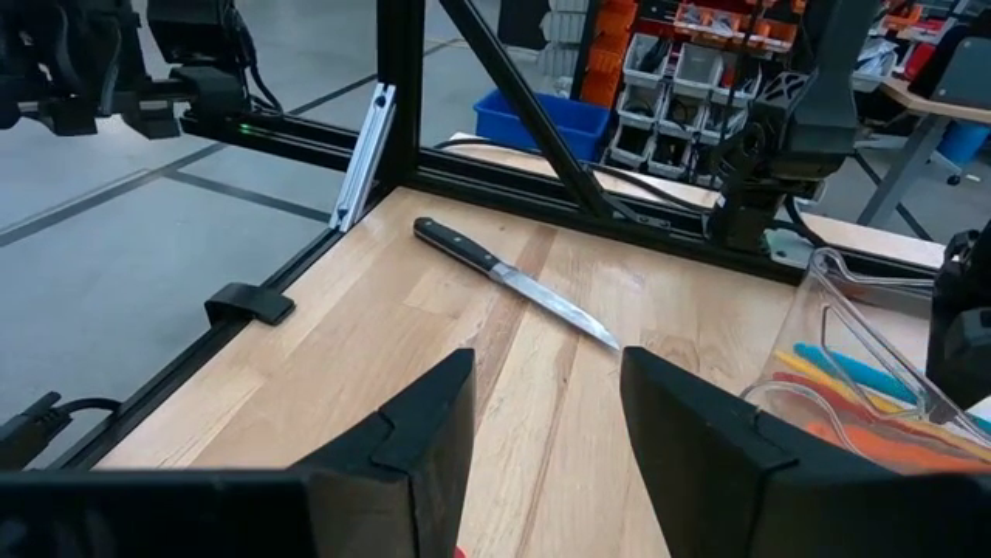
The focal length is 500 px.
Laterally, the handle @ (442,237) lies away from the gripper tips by sixty-two millimetres left.
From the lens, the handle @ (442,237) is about four hundred fifty-three millimetres away.
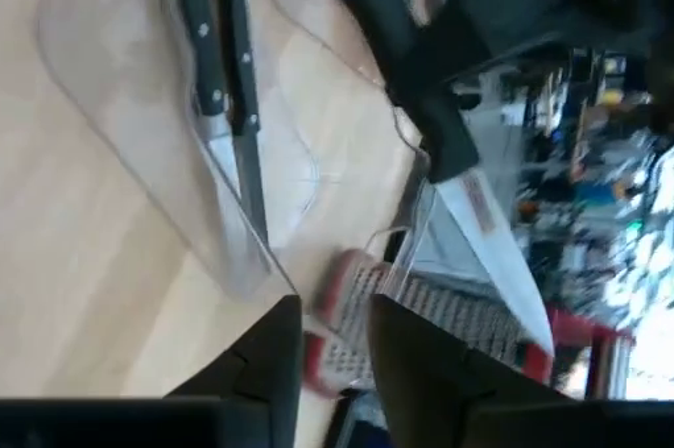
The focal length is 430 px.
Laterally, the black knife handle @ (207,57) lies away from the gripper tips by sixty-two millimetres left.
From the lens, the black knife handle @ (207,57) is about two hundred fifty-eight millimetres away.
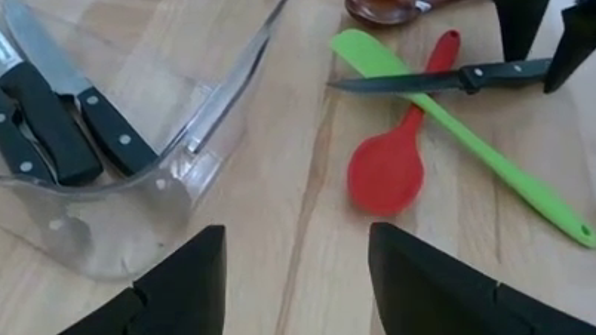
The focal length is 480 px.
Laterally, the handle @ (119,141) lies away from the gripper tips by eighty-one millimetres left.
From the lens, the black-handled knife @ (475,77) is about three hundred twenty-two millimetres away.
